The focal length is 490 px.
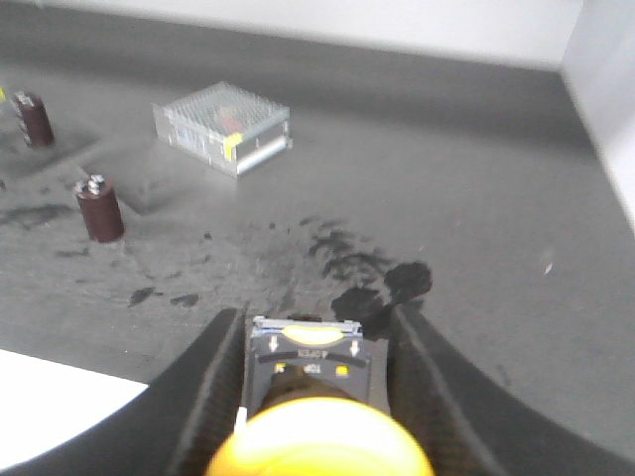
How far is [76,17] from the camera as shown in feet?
2.986

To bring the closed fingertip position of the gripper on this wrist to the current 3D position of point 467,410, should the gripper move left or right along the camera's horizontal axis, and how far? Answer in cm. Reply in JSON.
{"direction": "right", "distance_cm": 2.3}

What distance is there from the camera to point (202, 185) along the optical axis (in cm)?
51.3

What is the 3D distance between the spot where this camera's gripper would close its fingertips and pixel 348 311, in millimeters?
272

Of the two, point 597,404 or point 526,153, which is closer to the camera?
point 597,404

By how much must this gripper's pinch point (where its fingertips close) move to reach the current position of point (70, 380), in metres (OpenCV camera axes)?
(-0.152, 0.067, 0.185)

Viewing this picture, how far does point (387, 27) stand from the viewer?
34.04 inches

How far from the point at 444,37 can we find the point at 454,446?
88.2 cm

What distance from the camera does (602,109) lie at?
63.0 cm

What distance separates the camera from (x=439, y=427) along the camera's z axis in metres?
0.081

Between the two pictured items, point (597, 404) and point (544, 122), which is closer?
point (597, 404)

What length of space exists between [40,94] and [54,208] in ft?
0.896

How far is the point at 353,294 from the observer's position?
1.325 feet

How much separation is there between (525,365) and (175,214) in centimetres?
32.9

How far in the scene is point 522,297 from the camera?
0.412 m

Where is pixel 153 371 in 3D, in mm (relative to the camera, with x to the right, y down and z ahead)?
(-112, 102, 337)

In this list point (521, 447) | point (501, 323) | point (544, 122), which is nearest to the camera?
point (521, 447)

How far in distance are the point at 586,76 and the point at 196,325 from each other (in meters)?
0.650

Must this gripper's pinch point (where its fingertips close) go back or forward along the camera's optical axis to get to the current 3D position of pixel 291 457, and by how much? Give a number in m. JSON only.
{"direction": "back", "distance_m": 0.046}

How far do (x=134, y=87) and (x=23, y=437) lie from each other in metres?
0.526

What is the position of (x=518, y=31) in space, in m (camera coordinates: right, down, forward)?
(0.336, -0.320, 0.824)

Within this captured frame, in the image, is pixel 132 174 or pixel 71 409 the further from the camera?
pixel 132 174

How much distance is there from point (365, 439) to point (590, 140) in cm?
67.9

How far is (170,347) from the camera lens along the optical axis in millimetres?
353

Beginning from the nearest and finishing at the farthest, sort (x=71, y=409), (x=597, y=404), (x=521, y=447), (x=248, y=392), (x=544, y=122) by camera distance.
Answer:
(x=521, y=447)
(x=248, y=392)
(x=71, y=409)
(x=597, y=404)
(x=544, y=122)

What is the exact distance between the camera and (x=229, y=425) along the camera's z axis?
9.9 centimetres

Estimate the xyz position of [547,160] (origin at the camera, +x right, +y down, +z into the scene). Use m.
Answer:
(0.278, -0.076, 0.596)
